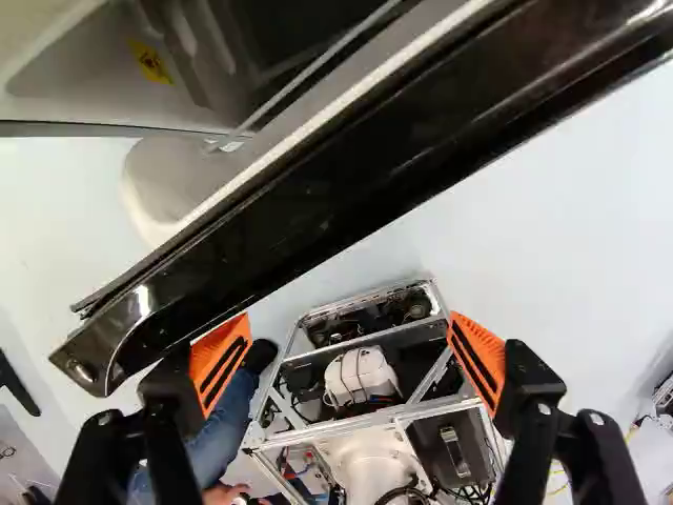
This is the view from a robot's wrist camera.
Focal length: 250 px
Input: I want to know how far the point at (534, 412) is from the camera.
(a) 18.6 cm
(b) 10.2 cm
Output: (b)
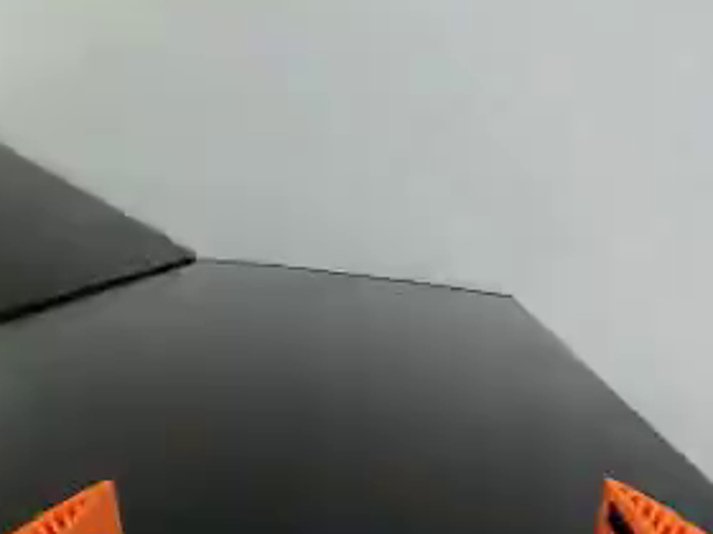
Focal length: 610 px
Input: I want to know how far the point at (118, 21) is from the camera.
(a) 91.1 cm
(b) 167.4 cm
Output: (a)
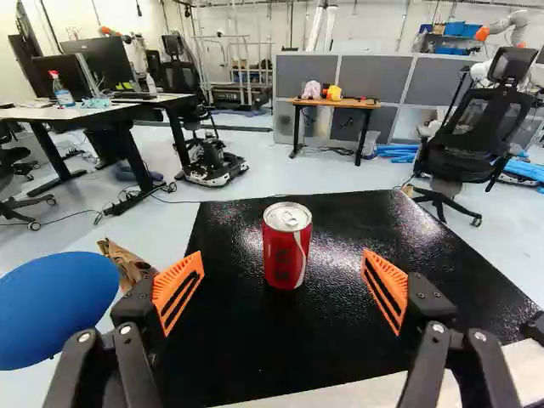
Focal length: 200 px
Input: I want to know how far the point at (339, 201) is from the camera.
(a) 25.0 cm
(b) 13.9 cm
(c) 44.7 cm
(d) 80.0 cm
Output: (c)
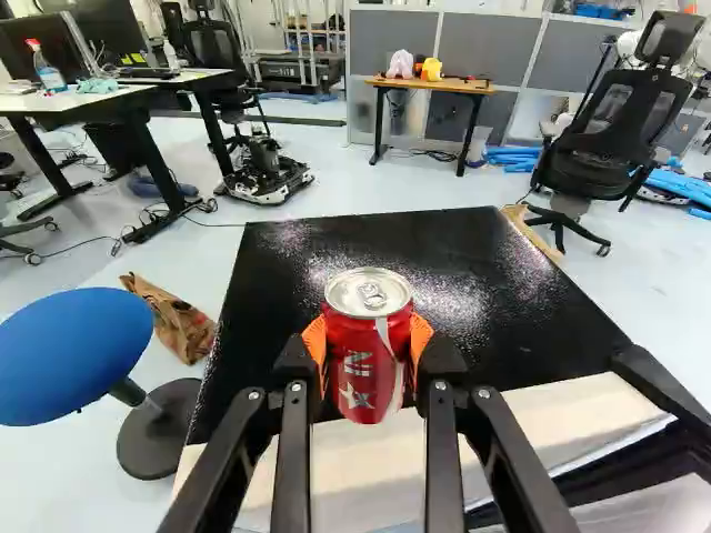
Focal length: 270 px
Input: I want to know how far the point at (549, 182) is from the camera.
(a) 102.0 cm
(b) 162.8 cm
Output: (b)
